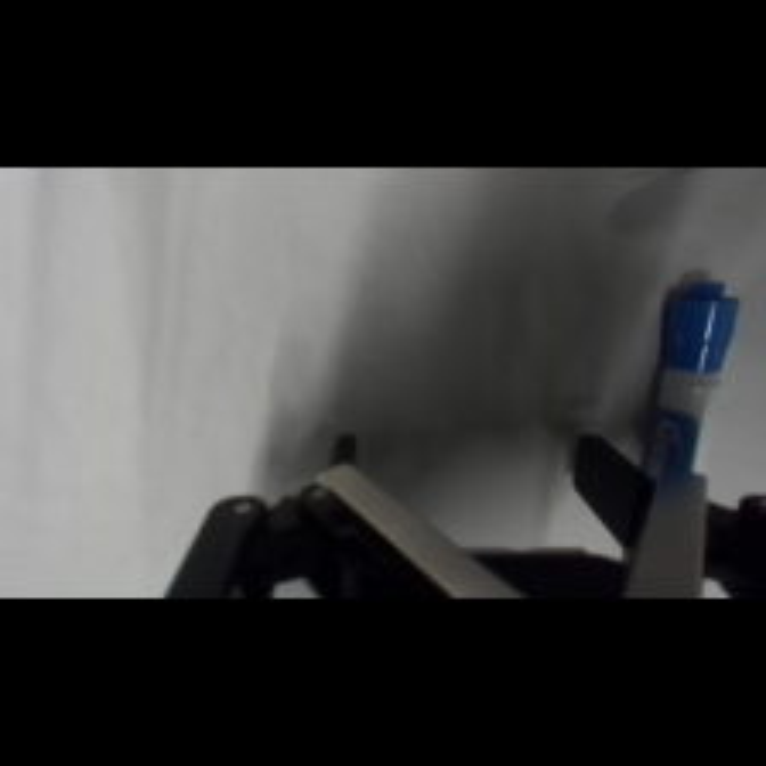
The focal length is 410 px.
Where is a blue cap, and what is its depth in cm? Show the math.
Pixel: (699, 323)
Edge pixels: (701, 285), (701, 371)
Span in the image = 371 − 285 = 86 px
True span ≈ 2.9 cm
Distance from the camera = focal length × true span / span in the image = 410 × 2.9 / 86 = 13.8 cm
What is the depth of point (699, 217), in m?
0.140
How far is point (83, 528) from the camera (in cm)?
17.9
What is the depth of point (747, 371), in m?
0.152
